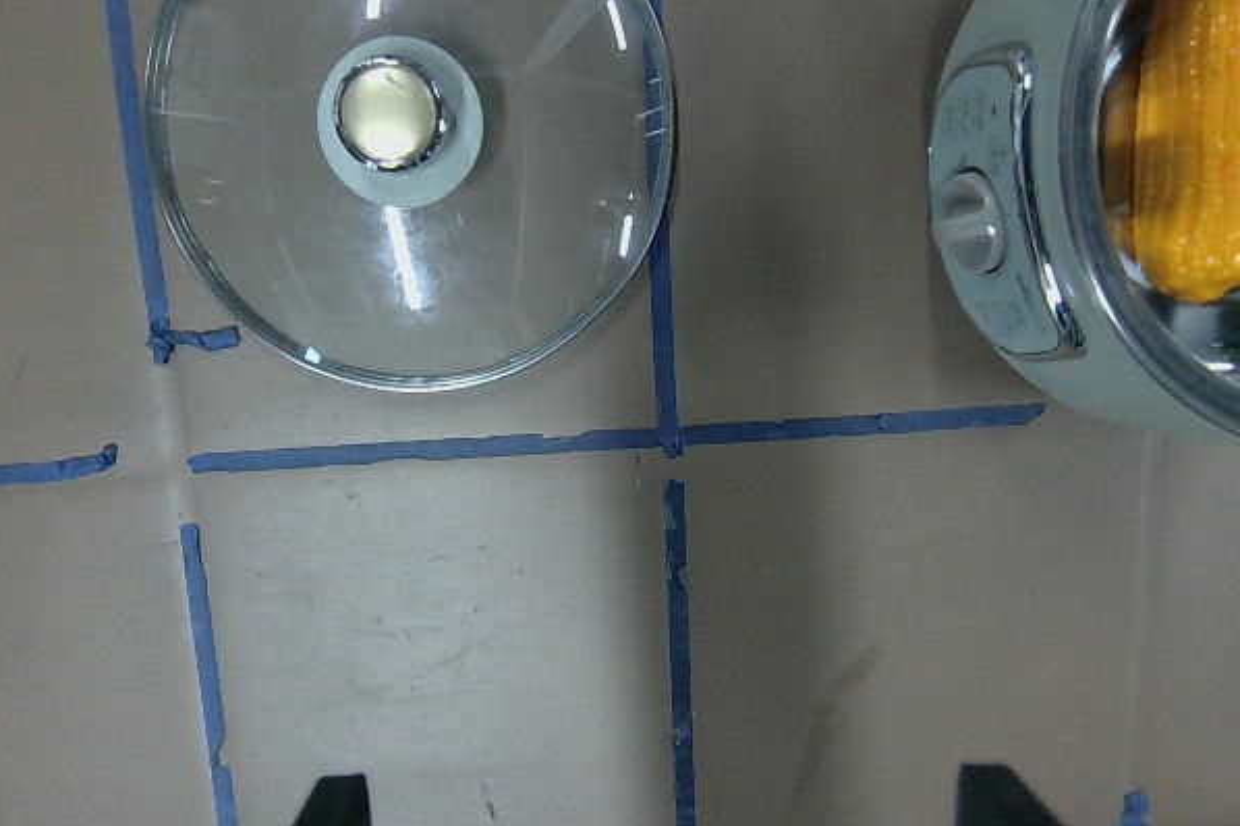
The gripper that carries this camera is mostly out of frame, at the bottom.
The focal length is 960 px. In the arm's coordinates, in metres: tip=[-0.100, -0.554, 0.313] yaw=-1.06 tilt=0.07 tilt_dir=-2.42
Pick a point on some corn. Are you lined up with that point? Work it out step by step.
Corn: pixel (1187, 133)
Going straight down, the gripper lands at: (598, 457)
Gap right in the image ≈ 0.222 m
Gap up in the image ≈ 0.138 m
Image right, in the arm's axes = (cos(yaw), sin(yaw)) = (cos(-1.06), sin(-1.06)) = (0.489, -0.872)
Image up, in the arm's axes = (-sin(yaw), cos(yaw)) = (0.872, 0.489)
Move = gap right · image right + gap up · image up = 0.222 · (0.489, -0.872) + 0.138 · (0.872, 0.489) = (0.229, -0.126) m
Goal = tip + move = (-0.100, -0.554) + (0.229, -0.126) = (0.129, -0.680) m
Distance to move = √(0.229² + (-0.126)²) = 0.261 m
Lined up (within 0.02 m)? 0.261 ≥ 0.02, so no
